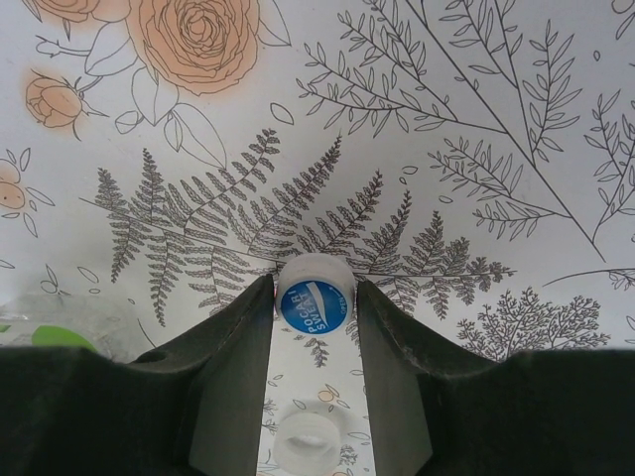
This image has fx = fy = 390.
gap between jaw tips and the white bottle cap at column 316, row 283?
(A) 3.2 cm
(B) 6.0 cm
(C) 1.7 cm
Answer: C
